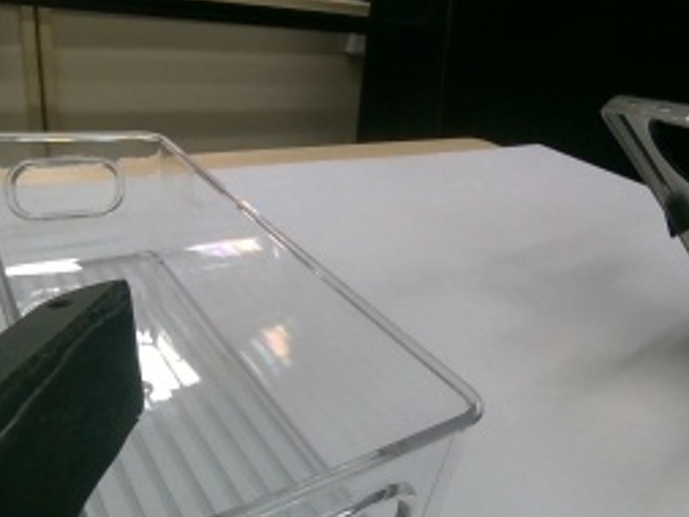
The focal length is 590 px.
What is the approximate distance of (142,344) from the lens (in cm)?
27.6

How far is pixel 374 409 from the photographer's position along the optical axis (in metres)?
0.193

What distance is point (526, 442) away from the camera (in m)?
0.251

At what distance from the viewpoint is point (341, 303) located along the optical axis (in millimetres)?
198

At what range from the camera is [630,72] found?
4.481 ft

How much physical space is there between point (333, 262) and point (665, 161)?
7.81 inches

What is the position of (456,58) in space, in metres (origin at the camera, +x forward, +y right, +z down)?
(1.636, 0.312, -0.556)

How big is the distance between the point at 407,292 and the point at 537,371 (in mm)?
93

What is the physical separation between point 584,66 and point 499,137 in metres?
0.306

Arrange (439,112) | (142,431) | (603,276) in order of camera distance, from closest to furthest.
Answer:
1. (142,431)
2. (603,276)
3. (439,112)

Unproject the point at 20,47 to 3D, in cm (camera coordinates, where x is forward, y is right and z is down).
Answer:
(136.2, -73.7, -48.1)

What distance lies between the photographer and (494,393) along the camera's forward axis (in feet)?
0.917

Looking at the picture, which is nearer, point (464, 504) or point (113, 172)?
point (464, 504)

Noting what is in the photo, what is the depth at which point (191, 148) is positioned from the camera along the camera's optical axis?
181.3 centimetres

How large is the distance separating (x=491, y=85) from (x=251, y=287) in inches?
62.54

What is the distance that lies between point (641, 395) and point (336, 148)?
1.566 ft

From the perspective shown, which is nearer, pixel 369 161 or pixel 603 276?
pixel 603 276

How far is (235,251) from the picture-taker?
26.3 centimetres

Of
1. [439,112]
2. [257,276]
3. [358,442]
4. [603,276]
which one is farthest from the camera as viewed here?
[439,112]

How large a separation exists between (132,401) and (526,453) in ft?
0.651

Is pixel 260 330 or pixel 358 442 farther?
pixel 260 330

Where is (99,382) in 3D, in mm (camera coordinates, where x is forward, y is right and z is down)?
(81, -33, 17)

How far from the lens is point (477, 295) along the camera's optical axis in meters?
0.370
